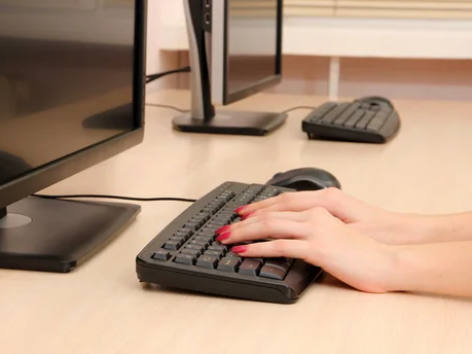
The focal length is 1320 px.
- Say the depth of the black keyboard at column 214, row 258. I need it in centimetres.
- About 131 cm
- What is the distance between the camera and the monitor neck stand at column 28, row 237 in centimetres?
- About 141 cm
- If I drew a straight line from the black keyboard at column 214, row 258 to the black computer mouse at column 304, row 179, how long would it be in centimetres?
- About 34 cm
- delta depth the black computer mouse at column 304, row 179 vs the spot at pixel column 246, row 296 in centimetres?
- About 33 cm
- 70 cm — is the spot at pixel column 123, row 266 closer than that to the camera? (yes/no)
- No
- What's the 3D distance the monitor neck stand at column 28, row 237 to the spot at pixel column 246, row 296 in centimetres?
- About 26 cm
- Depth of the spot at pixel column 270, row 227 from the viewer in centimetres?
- About 134 cm
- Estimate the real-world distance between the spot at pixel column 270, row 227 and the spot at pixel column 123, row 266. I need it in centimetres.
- About 16 cm
